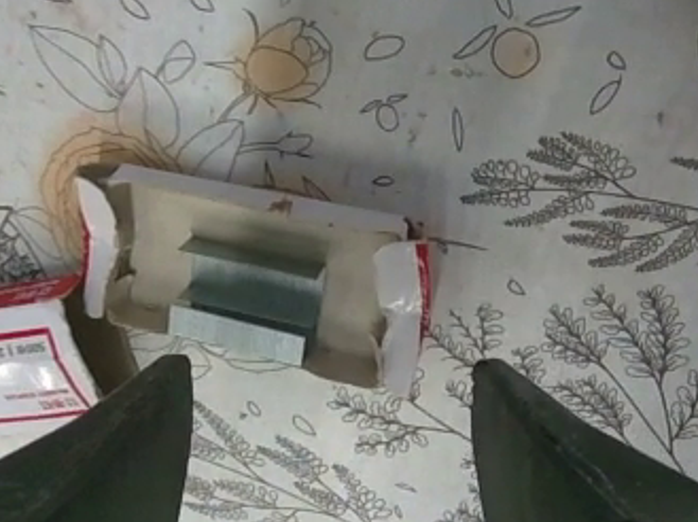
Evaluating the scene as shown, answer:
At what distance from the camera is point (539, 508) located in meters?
0.098

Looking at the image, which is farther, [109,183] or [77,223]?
[77,223]

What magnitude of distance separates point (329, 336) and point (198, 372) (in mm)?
38

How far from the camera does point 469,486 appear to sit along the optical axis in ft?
0.655

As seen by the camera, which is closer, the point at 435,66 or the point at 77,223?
the point at 435,66

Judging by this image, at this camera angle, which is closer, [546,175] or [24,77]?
[546,175]

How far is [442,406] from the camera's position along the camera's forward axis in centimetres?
19.3

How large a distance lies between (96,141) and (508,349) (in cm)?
10.4

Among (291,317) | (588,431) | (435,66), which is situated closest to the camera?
(588,431)

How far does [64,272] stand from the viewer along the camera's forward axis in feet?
0.679

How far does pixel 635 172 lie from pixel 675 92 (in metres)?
0.017

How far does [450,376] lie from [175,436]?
78 millimetres

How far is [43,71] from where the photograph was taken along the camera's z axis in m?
0.187

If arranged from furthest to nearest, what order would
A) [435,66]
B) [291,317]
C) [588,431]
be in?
[291,317], [435,66], [588,431]

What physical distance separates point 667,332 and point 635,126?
0.145 feet

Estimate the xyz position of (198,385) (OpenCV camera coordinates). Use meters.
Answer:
(-0.038, 0.031, 0.209)

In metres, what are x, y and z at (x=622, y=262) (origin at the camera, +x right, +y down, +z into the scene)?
(0.056, 0.000, 0.170)

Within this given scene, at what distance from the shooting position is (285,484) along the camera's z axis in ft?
0.701

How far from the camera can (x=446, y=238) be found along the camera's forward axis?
178mm

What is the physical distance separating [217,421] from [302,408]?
24 mm

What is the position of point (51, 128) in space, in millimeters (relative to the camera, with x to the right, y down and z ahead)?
(-69, -31, 192)

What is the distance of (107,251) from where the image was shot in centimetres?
19.0

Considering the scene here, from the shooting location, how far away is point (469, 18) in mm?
160
